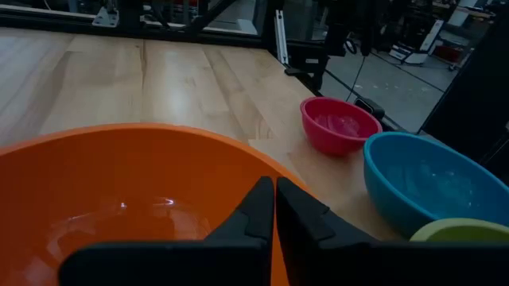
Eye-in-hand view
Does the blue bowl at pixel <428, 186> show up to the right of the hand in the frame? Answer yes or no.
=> yes
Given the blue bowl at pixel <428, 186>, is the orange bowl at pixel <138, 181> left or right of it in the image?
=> left
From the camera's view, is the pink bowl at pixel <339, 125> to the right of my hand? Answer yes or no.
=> yes
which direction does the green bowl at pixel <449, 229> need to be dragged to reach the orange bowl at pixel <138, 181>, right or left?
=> left
